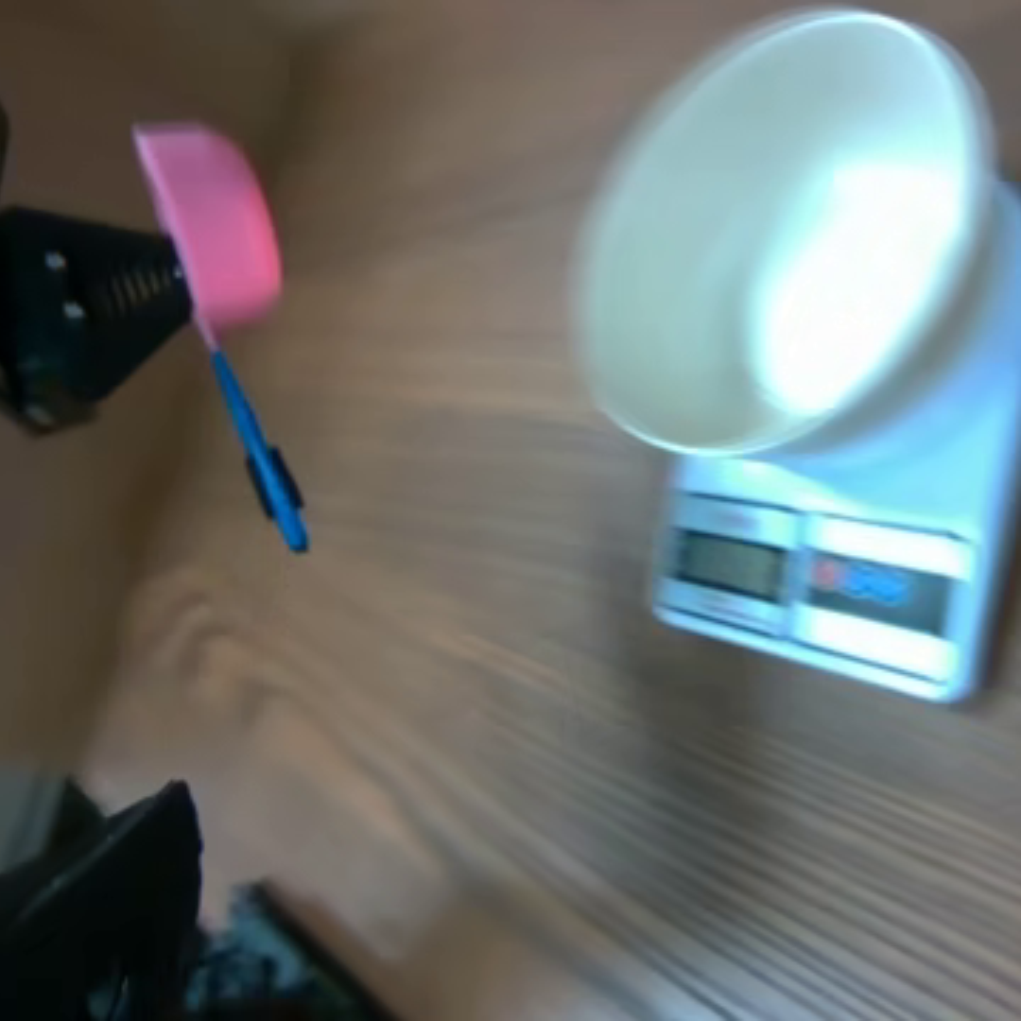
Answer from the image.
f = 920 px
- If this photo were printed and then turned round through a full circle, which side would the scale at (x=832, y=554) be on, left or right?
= right
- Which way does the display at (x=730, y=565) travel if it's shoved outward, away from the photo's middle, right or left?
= right
